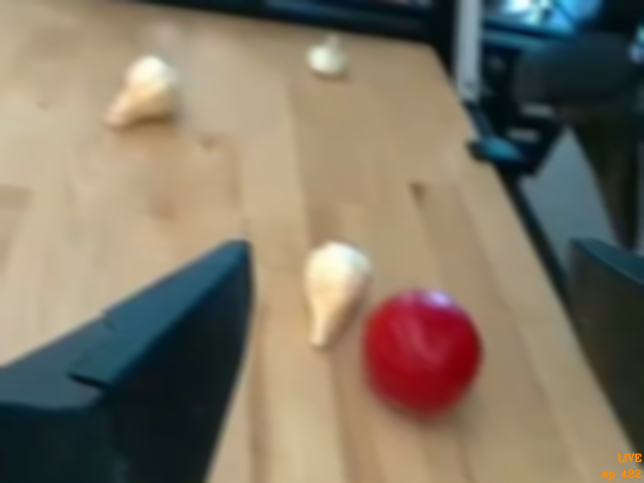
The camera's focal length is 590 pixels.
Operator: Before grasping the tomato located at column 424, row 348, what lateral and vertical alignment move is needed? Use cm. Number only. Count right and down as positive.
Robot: [+2.7, +13.9]
